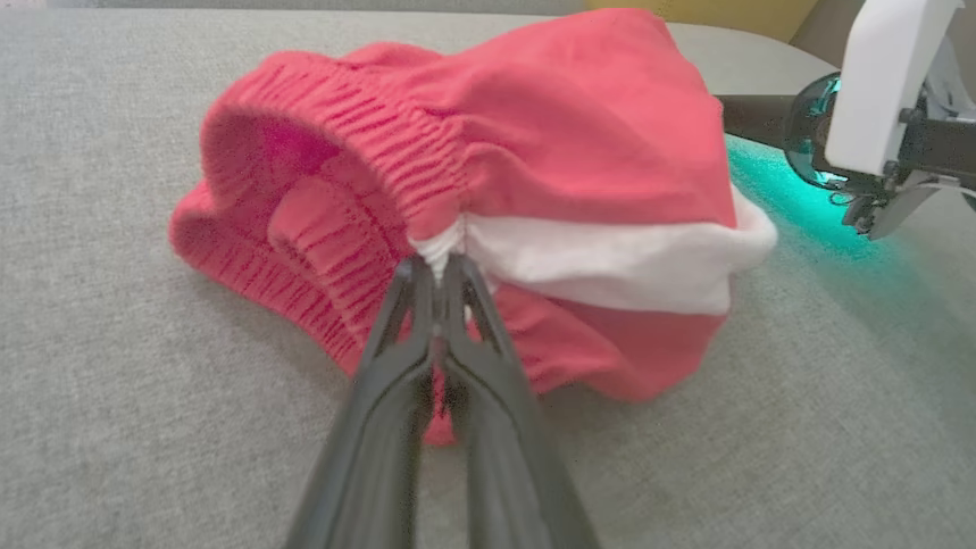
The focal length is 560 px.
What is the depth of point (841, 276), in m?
0.24
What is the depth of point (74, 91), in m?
0.21
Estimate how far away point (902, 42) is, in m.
0.19
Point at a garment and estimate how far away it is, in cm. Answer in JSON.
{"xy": [523, 151], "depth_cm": 11.3}
